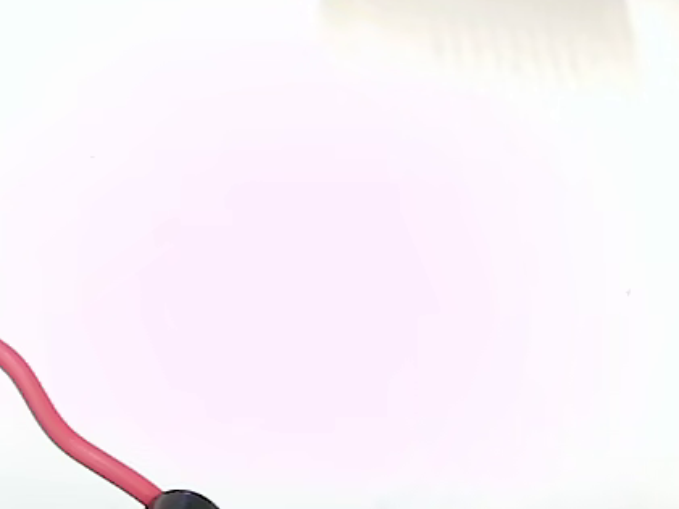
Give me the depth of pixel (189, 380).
The depth is 246 mm.
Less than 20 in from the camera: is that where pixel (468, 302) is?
Yes.
